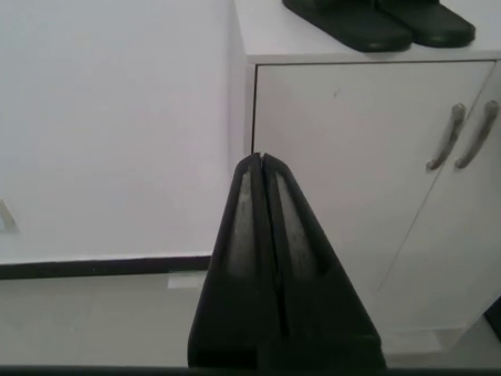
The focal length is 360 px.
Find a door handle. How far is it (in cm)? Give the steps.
Pixel: (492, 106)
Edges: (461, 168), (496, 102)
Size in the image = sqrt((496 - 461)^2 + (168 - 102)^2) = 75 px
Actual size: about 9.7 cm
Distance = focal length * actual size / size in the image = 360 * 9.7 / 75 = 46.6 cm
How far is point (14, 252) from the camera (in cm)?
100.2
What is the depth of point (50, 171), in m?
0.82
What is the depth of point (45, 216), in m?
0.91
